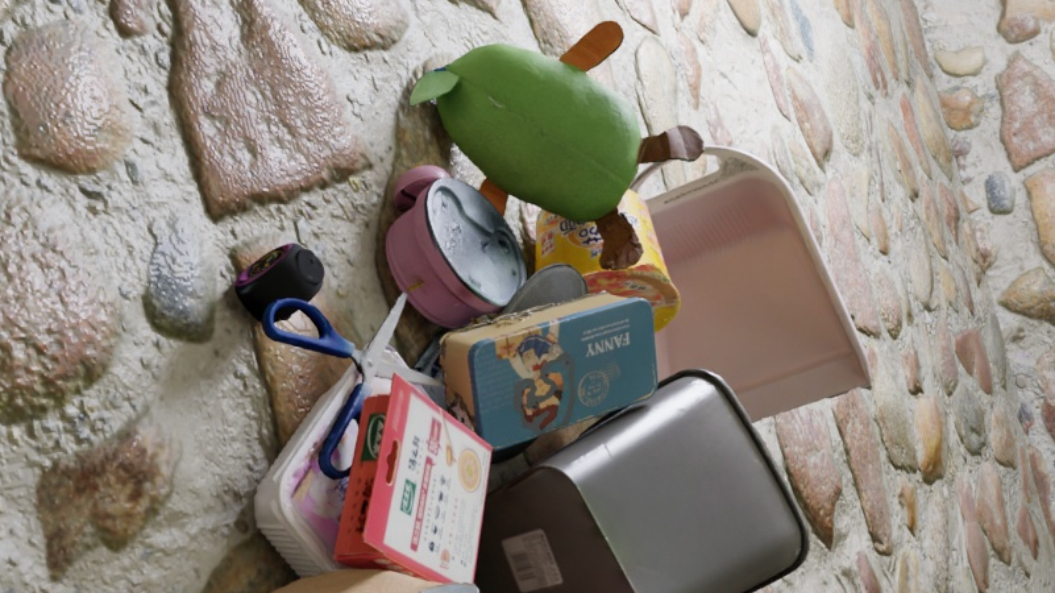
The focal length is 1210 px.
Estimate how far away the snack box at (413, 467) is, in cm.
78.9
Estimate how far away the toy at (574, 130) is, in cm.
105.9
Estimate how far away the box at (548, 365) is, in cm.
93.6
